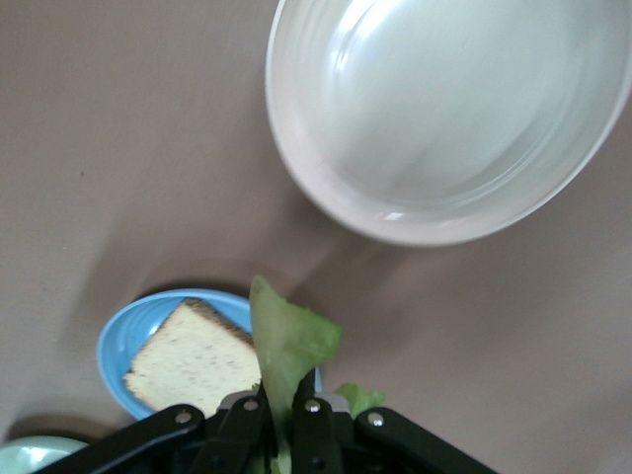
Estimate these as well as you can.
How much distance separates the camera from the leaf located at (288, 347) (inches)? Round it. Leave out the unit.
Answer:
5
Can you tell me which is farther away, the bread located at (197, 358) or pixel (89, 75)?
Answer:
bread located at (197, 358)
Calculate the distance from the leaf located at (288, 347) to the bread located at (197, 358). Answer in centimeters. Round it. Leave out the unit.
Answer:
23
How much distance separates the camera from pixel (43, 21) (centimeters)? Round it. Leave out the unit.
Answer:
23
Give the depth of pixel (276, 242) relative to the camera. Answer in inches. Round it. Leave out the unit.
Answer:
12
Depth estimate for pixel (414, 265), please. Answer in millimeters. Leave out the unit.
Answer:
297
